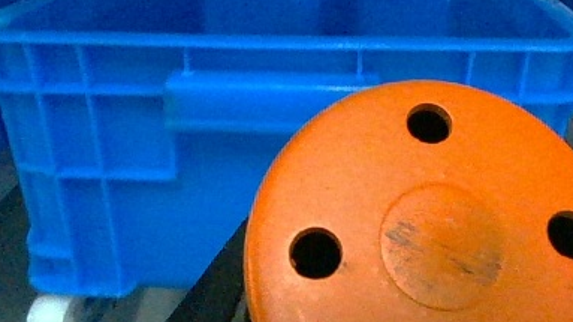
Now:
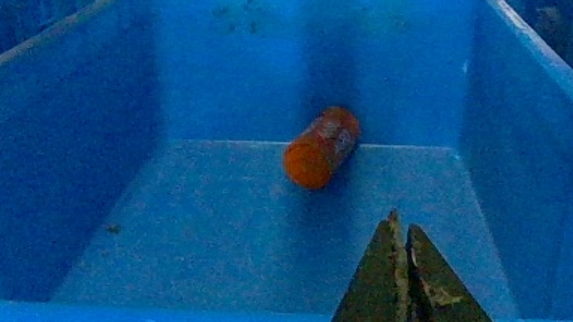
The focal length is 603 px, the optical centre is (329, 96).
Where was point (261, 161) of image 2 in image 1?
hidden
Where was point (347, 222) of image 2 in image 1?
hidden
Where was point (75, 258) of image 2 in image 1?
hidden
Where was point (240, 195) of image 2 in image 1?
hidden
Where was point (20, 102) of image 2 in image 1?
out of view
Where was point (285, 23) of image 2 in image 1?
out of view
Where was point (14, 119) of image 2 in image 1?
[117, 7]
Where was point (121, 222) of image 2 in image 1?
hidden
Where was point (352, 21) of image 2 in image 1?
out of view
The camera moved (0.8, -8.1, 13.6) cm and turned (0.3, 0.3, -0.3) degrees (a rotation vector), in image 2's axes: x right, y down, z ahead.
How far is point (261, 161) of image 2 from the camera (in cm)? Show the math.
In image 1: hidden, so can't triangulate
Depth by eye ≈ 54.8 cm
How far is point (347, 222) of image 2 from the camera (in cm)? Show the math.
In image 1: hidden, so can't triangulate
Depth by eye ≈ 46.9 cm
